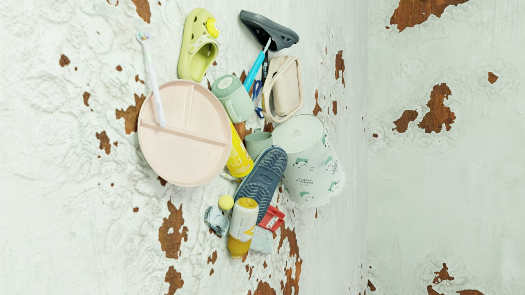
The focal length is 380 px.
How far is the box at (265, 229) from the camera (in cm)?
121.2
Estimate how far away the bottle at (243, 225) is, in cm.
102.9
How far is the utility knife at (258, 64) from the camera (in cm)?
109.0
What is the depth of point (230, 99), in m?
0.92
